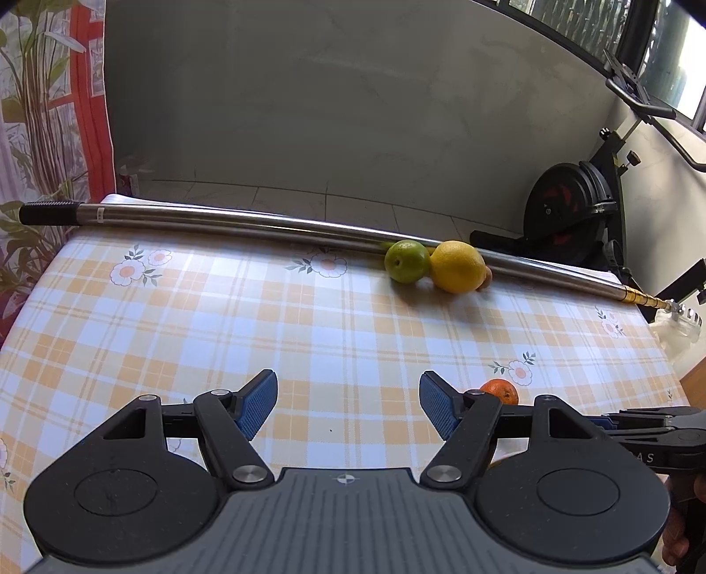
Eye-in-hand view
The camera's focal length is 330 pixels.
The exercise bike near (573, 212) is at a depth of 100.7 cm.
The spot at pixel (279, 425) has a depth from the camera of 22.2 cm.
Given the spot at pixel (473, 256) and the spot at pixel (584, 122), the farther one from the lens is the spot at pixel (584, 122).
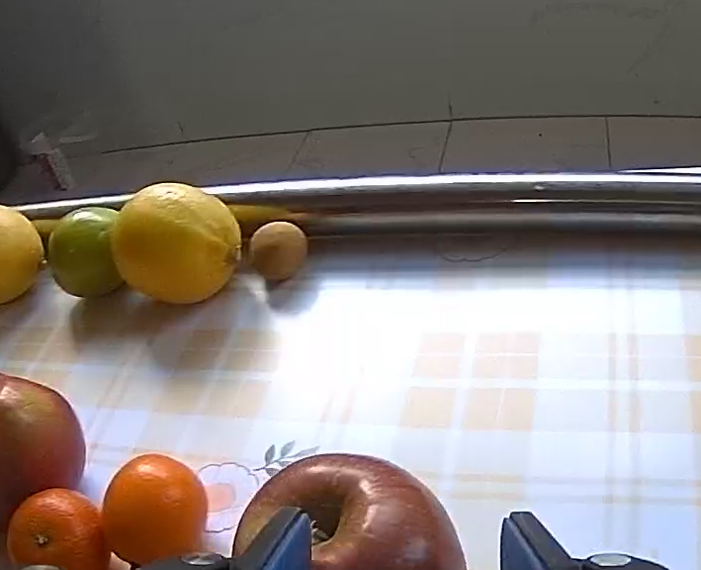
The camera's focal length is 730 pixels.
The small brown fruit near (275, 250) is at a depth of 33.8 cm.
The spot at pixel (395, 84) has a depth from the camera of 140.4 cm.
Given the spot at pixel (30, 73) and the long metal pole near (604, 198), the farther one from the lens is the spot at pixel (30, 73).
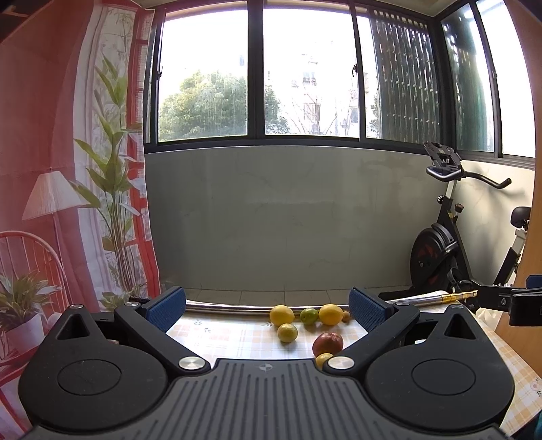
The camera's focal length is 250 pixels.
The spot at pixel (271, 83) is at a depth of 155.6 cm.
The lemons near (282, 314) has a depth from the camera of 61.0 cm.
Given the spot at pixel (329, 124) and the apple near (328, 343), the farther one from the lens is the spot at pixel (329, 124).
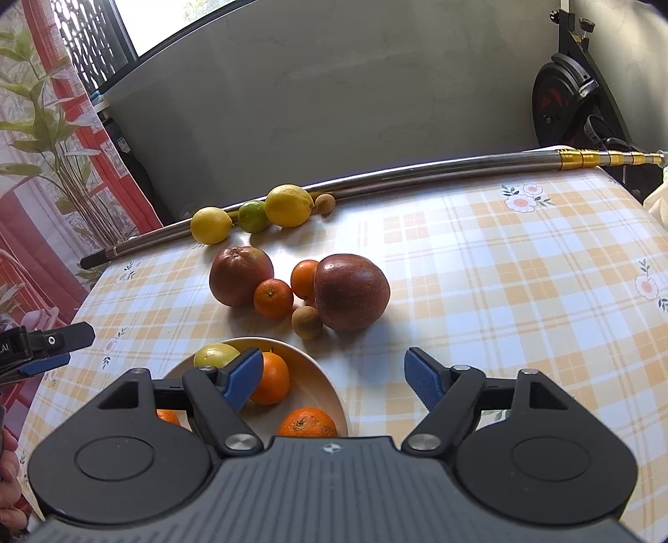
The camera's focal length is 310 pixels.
The spot at pixel (320, 178) is at a depth of 149.1 cm.
The small brown fruit near (325, 204) has a depth from the camera of 39.8 cm.
Given the brown kiwi near (307, 321) and the yellow-green fruit near (215, 355), the farther one from the lens is the brown kiwi.
